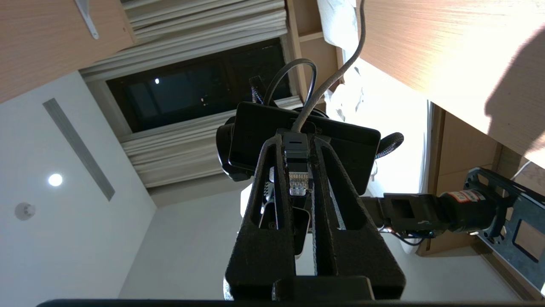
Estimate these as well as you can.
Determine whether the point at column 156, row 238 or the point at column 151, row 22 is closer to the camera.
Answer: The point at column 151, row 22, I think.
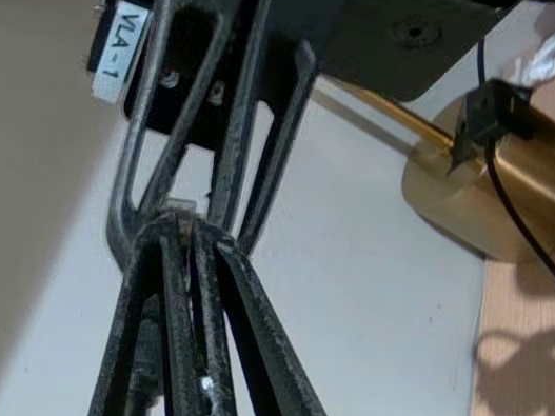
Determine whether the point at column 302, row 178 or the point at column 47, row 16 is closer to the camera.
Answer: The point at column 47, row 16, I think.
